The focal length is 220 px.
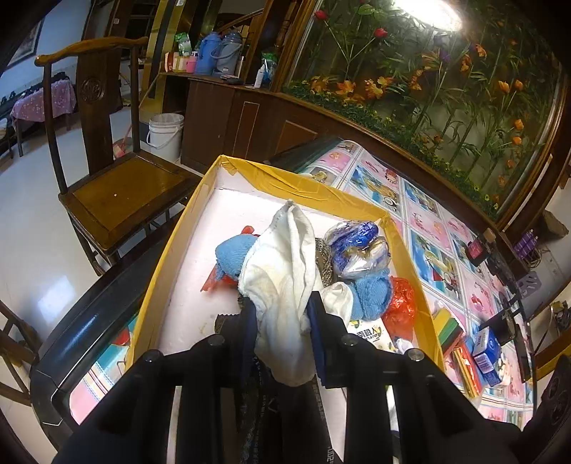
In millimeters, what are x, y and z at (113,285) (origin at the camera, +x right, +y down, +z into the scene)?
(-140, 37, 137)

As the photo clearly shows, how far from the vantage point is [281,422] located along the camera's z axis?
86 millimetres

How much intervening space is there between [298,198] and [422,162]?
4.021ft

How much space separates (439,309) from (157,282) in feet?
1.002

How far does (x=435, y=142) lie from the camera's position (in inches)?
40.14

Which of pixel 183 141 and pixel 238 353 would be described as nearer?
pixel 238 353

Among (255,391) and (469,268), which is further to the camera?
(469,268)

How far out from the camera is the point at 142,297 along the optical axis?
140 millimetres

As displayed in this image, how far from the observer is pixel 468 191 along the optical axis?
103.4 cm

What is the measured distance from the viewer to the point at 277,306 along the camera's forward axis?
0.106 metres

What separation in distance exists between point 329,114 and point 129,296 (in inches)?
51.78

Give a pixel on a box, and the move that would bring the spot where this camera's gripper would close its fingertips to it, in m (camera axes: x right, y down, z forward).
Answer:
(396, 237), offset (0.141, -0.038, 0.120)

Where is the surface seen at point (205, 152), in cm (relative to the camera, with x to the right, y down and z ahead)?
(-57.9, -64.2, 145.2)

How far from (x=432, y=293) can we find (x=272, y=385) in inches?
10.84

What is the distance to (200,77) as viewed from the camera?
1.099m

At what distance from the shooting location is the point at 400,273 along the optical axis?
0.734 feet

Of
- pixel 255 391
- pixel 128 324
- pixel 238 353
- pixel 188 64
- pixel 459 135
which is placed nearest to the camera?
pixel 238 353

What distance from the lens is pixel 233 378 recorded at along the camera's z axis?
0.210 feet
